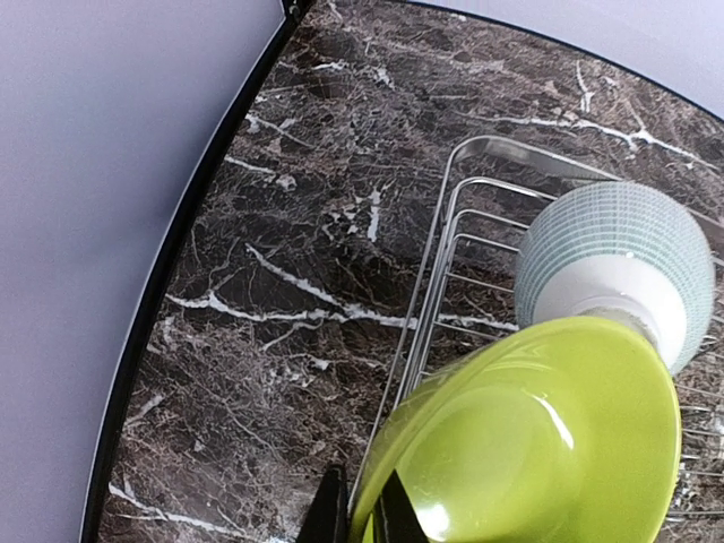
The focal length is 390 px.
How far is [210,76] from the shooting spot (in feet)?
1.003

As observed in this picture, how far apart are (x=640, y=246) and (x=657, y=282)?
0.016 meters

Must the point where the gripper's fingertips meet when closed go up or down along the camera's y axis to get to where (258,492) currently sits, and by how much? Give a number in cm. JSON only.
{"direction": "down", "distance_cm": 9.1}

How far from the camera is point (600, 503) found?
0.105m

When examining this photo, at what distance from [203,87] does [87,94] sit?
0.129 meters

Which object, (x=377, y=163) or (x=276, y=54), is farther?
(x=276, y=54)

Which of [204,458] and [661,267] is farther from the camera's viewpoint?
[204,458]

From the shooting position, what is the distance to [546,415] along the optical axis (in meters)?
0.120

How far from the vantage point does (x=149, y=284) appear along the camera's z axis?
296mm

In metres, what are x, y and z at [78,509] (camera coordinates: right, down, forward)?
(-0.236, 0.203, 0.232)

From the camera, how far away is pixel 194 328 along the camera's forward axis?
25.7cm

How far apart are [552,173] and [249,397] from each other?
278 millimetres

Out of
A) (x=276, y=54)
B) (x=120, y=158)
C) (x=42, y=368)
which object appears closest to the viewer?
(x=42, y=368)

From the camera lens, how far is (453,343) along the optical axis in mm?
243

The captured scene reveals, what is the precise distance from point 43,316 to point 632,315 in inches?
12.39

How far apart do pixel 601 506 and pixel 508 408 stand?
57 millimetres

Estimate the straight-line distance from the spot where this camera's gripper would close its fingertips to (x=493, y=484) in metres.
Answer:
0.059

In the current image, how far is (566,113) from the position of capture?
286 millimetres

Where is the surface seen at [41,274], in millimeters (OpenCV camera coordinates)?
(-196, 1, 190)

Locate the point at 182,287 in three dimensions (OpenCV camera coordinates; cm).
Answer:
(-12.4, 1.1, 26.6)

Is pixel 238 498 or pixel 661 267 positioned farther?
pixel 238 498

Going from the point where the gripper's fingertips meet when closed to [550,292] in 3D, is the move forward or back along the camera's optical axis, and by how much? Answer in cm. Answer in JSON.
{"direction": "forward", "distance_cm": 5.1}

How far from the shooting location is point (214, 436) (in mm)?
236

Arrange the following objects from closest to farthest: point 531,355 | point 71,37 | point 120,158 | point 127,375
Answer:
1. point 531,355
2. point 71,37
3. point 120,158
4. point 127,375

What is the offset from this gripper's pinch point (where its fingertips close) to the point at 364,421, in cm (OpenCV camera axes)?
(0.5, 4.0, 14.1)

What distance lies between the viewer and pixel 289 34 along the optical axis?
336mm

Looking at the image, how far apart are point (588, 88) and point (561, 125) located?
6.7 cm
